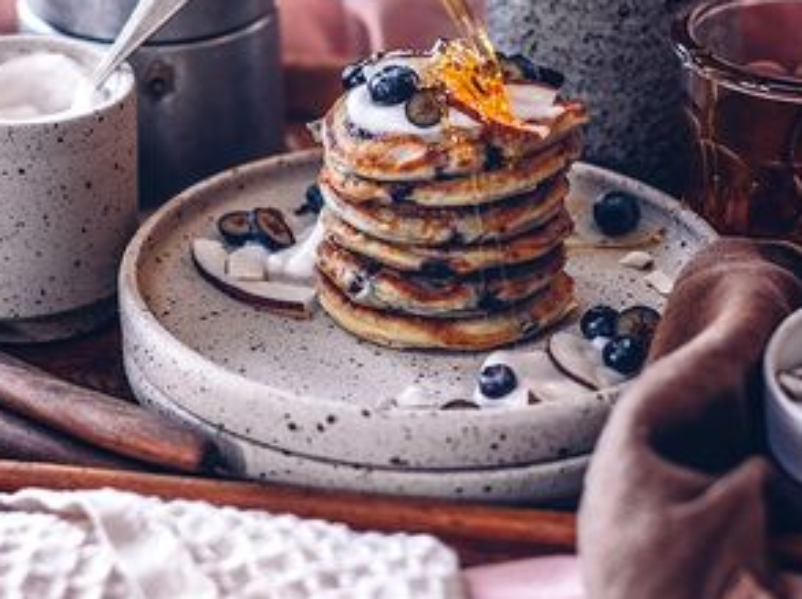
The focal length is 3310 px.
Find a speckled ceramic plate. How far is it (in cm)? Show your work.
Location: (346, 373)
Endpoints: (121, 335), (663, 302)
Apparent span = sqrt((663 - 121)^2 + (335 - 302)^2) = 543 px
True span: about 18.9 cm
Distance = focal length * true span / apparent span = 3310 * 18.9 / 543 = 115.2 cm
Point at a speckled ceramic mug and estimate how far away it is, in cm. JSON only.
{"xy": [17, 195], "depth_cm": 118.8}
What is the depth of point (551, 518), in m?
1.093
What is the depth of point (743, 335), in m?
1.065
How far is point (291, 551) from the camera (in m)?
1.043
